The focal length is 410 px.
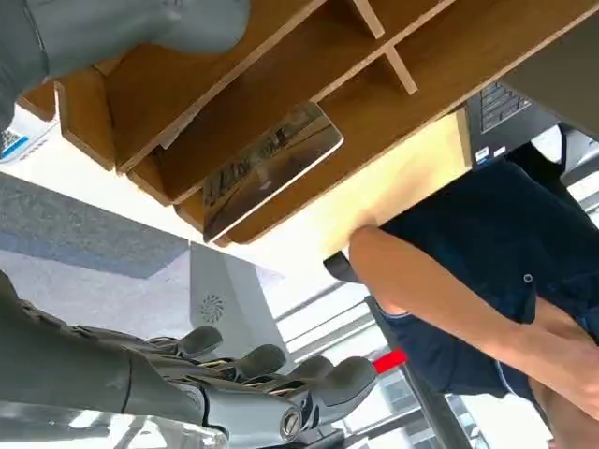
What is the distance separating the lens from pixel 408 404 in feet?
11.550

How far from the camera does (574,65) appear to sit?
0.248m

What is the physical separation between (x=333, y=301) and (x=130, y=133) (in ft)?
12.120

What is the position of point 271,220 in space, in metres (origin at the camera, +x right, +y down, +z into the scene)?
(-0.012, -0.002, 0.173)

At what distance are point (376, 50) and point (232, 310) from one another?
49.18 inches

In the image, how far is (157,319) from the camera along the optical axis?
2.753 meters

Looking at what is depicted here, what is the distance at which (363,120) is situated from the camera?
0.165 metres

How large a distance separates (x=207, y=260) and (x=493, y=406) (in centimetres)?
288.6

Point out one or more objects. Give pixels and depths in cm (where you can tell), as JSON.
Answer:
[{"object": "wooden tray", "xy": [353, 84]}, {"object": "card", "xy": [271, 167], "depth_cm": 13.4}]

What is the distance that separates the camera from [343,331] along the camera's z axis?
4.012 metres

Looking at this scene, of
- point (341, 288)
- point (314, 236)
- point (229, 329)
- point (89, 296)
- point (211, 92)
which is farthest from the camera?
point (341, 288)

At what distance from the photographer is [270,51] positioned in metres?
0.161

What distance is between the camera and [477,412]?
3258 mm

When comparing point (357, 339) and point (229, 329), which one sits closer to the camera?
point (229, 329)

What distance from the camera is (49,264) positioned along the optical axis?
1.683 m

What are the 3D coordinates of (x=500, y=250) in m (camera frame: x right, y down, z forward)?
(0.319, 0.041, 0.675)

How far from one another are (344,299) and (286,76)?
3.760m
